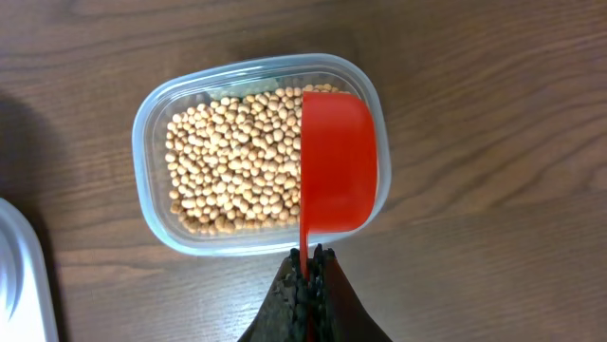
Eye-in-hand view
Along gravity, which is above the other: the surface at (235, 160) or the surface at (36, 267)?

surface at (235, 160)

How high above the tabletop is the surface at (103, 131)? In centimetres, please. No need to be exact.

0

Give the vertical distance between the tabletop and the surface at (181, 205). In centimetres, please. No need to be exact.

6

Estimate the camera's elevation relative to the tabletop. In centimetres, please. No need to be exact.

26

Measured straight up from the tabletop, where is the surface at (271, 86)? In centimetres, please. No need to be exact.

5

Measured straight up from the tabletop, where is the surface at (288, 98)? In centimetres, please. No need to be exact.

5

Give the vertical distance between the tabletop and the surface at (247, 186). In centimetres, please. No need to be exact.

6

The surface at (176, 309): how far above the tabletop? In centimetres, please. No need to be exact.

0

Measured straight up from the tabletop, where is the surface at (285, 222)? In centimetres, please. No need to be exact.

6

